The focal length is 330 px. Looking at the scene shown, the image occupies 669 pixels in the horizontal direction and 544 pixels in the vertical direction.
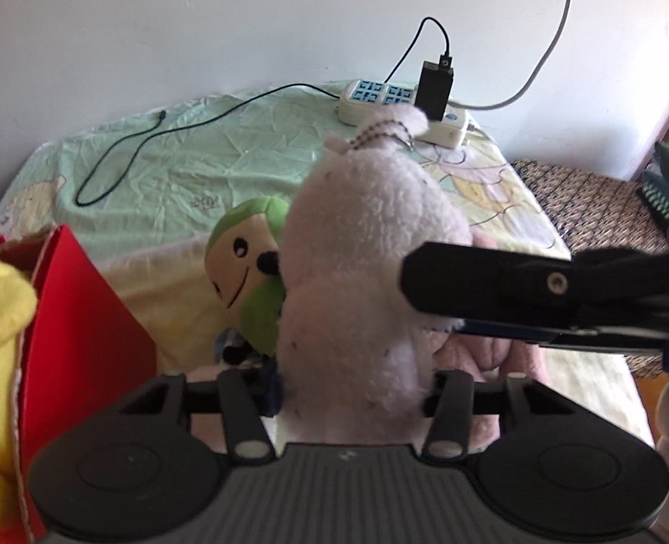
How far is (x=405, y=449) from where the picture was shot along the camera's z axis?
0.197 ft

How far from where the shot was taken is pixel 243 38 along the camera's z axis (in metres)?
0.377

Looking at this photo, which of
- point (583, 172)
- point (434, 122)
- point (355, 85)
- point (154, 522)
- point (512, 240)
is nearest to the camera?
point (154, 522)

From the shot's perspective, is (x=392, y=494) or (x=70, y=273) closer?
(x=392, y=494)

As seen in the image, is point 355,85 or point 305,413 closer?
point 305,413

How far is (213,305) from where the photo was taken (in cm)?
23.6

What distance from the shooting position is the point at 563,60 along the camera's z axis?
1.460 ft

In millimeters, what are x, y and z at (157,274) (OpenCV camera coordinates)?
(-149, 2, 247)

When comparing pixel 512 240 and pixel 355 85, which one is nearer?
pixel 512 240

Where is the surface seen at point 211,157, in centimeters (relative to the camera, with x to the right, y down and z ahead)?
(-14.3, -13.2, 34.5)

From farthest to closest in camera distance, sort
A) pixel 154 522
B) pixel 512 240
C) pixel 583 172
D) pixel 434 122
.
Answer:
pixel 583 172, pixel 434 122, pixel 512 240, pixel 154 522

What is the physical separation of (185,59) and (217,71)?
57 mm

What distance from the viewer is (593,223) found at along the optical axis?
520 mm

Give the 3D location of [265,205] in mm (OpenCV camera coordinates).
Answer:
(-41, -39, 189)

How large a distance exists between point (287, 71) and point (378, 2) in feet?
0.587

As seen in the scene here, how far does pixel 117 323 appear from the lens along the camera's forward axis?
0.517 feet

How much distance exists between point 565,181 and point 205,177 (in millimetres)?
721

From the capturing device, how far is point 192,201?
0.989 feet

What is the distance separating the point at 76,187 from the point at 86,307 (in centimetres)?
30.9

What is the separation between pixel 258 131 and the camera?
37.8cm

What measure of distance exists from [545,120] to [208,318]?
76.6 cm

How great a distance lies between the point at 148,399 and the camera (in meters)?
0.075

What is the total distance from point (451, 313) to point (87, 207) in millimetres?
392
